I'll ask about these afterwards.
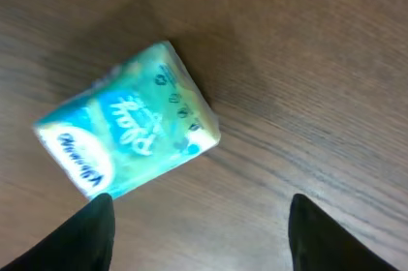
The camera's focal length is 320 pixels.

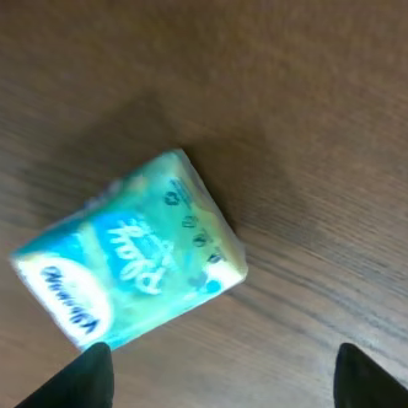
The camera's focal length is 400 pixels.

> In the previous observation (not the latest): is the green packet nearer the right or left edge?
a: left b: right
a
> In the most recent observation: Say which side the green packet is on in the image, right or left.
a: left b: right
a
